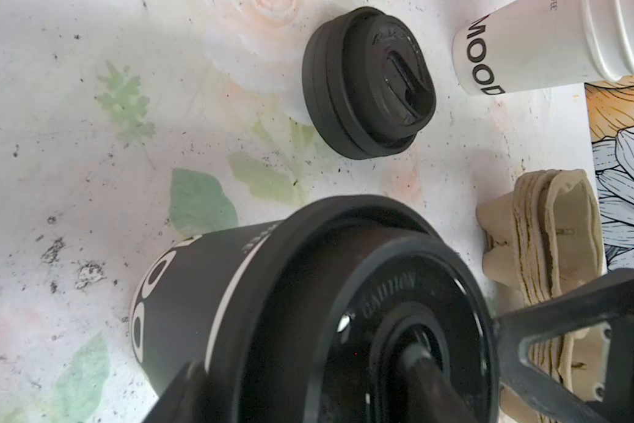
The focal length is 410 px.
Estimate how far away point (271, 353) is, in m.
0.08
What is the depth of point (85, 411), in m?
0.16
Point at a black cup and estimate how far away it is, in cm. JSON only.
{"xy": [288, 299], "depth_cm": 8.8}
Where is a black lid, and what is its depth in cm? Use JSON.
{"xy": [369, 93], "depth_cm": 23.0}
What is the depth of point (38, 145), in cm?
15.9
